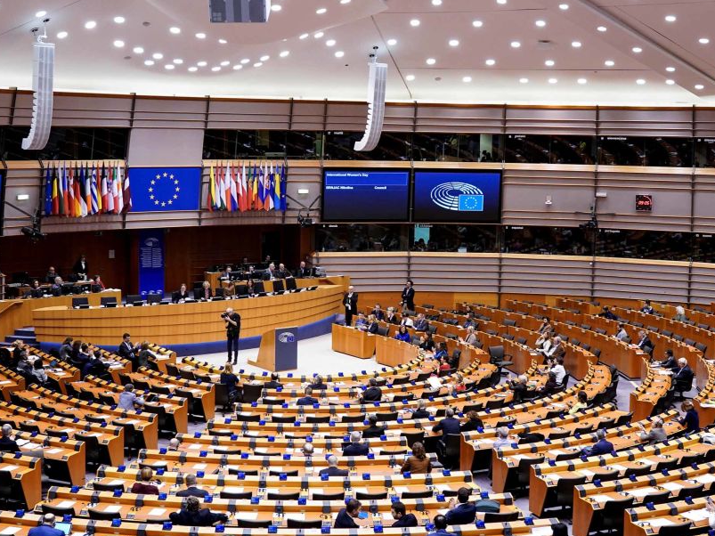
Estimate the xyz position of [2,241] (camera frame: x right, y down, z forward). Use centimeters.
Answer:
(-1048, -77, 2714)

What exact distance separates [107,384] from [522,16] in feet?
38.6

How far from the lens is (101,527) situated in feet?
34.4

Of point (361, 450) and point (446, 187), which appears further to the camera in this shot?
point (446, 187)

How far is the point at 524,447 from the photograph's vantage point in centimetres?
1400

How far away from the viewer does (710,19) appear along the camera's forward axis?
708 inches

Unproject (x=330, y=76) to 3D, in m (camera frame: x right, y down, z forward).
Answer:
(-0.80, -5.74, 27.52)

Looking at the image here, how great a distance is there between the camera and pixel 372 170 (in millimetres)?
29914

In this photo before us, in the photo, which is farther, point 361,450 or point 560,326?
point 560,326

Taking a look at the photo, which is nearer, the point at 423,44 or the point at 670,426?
the point at 670,426

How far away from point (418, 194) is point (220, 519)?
796 inches

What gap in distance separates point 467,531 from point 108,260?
2140 centimetres

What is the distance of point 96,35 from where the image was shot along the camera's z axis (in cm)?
2066

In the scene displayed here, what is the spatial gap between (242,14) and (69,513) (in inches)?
261

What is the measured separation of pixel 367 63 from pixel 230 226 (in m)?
8.17

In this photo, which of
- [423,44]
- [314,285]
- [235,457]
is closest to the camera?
[235,457]

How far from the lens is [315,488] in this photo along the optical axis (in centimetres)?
1210

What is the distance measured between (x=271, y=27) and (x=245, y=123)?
31.0ft

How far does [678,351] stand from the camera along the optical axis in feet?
69.3

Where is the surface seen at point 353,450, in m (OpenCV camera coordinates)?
(-0.07, 2.71, 13.63)

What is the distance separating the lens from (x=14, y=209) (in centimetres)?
2517

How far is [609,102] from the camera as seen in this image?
30421 millimetres

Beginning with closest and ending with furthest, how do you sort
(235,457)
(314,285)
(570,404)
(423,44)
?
(235,457) → (570,404) → (423,44) → (314,285)
